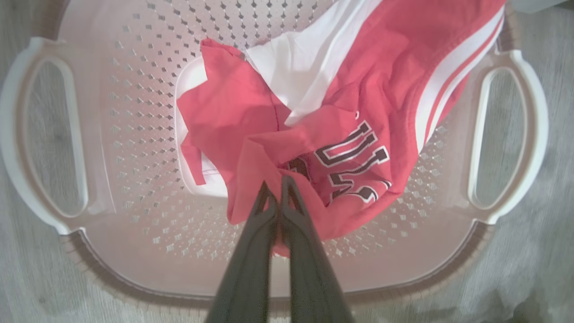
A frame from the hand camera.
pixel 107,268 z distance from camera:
0.151m
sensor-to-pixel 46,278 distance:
0.298m
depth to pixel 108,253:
0.156m
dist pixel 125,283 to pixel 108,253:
0.029m
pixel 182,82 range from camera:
0.211m
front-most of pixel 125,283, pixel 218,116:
pixel 125,283
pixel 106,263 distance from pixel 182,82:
0.166m
